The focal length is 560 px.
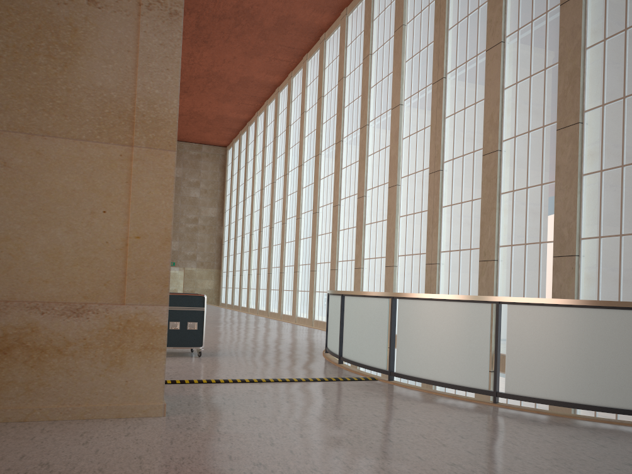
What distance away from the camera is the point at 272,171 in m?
43.7

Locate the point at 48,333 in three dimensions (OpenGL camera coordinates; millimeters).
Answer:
(-3312, -1199, -6824)

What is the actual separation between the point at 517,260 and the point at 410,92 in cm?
1009

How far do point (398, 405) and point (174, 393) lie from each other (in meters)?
3.58

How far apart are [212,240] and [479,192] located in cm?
4596

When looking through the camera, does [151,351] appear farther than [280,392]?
No

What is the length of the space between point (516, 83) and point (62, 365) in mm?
15555

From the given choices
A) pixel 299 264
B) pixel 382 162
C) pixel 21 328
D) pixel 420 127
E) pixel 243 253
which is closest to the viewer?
pixel 21 328

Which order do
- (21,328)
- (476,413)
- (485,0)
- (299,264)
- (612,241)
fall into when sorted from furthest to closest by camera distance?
(299,264)
(485,0)
(612,241)
(476,413)
(21,328)

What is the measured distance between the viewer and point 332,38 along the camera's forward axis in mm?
33595

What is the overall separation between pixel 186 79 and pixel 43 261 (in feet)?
127

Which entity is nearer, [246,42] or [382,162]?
[382,162]

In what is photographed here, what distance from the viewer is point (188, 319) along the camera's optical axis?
13.4 metres

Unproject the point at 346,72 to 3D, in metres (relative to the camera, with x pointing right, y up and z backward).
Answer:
(1.66, 8.96, -31.00)

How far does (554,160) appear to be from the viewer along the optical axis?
15.7 meters

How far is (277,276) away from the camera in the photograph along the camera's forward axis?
41.0 metres

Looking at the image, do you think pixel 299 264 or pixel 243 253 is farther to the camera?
pixel 243 253

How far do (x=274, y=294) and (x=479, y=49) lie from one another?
25684mm

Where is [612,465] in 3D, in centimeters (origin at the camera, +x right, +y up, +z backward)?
(318, -244, -582)

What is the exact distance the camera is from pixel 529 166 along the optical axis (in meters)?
16.7

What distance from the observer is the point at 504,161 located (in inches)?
700

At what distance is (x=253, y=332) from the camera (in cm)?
2205

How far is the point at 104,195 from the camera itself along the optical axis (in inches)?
284
